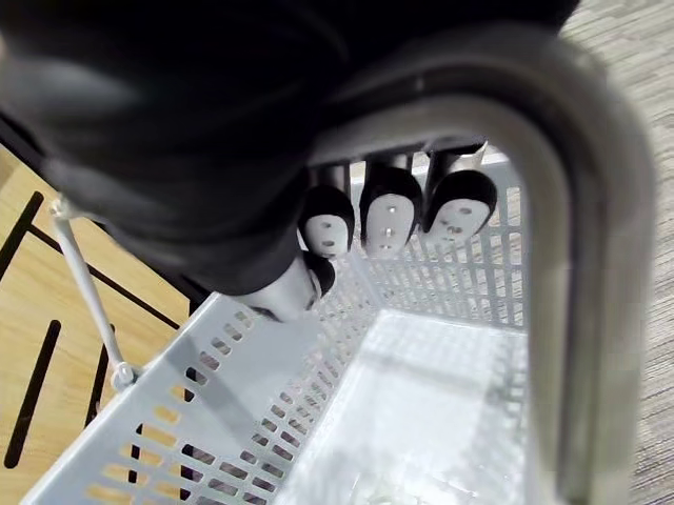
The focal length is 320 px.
Input: Looking from the camera, how much further away is the surface at (350, 225) than the surface at (241, 285)?
Output: by 23 millimetres
Input: how far the surface at (241, 285) from the surface at (643, 273)
Output: Just about 78 millimetres.
Input: what's the real distance the surface at (567, 216) to the surface at (150, 478)
Output: 270 millimetres or so.
Input: Check which of the surface at (567, 216) and the surface at (328, 237) is farther from the camera.
Output: The surface at (328, 237) is the more distant one.
